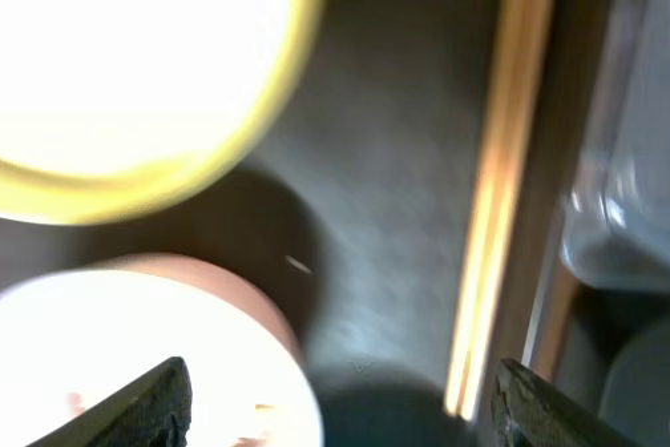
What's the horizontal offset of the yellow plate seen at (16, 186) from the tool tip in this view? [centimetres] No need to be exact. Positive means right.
-12

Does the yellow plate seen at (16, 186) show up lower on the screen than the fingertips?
no

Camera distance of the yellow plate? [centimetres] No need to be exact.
17

